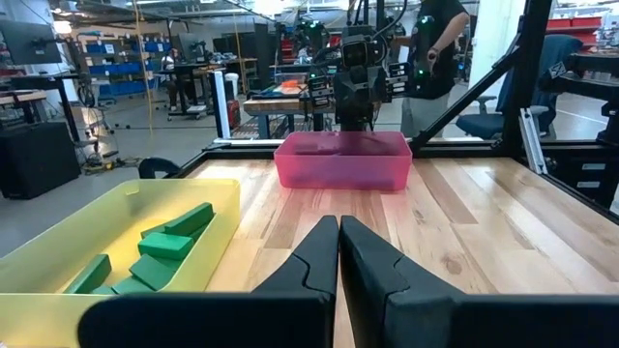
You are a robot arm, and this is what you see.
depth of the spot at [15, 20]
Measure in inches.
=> It's about 128.4in away.
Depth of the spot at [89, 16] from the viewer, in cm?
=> Around 406.3cm.
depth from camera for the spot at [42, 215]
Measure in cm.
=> Its depth is about 249.5cm.
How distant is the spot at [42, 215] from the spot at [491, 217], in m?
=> Roughly 3.183m in a straight line.
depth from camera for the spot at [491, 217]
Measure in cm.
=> 47.3cm or so.
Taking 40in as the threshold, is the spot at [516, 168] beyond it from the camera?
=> Nope.
